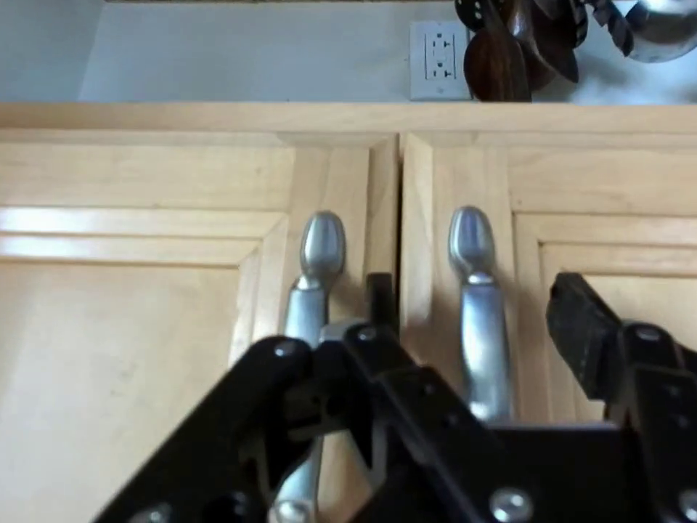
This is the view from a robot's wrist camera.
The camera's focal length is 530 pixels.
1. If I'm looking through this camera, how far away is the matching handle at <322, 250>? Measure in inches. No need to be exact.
7 in
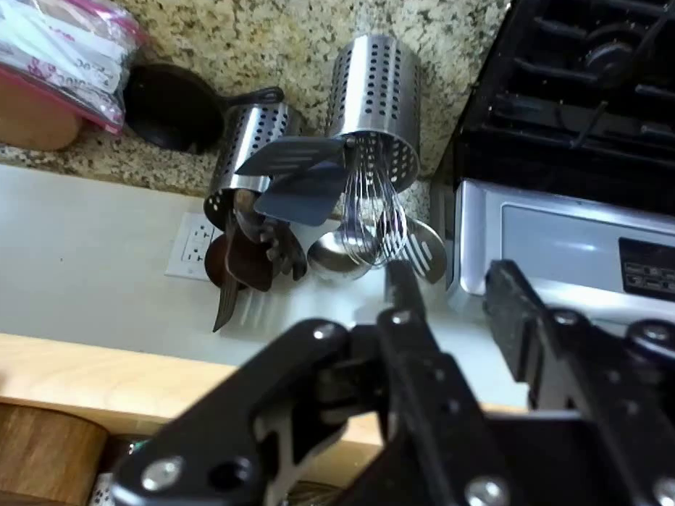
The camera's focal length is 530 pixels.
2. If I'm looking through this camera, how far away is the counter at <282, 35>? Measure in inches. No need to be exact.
27 in
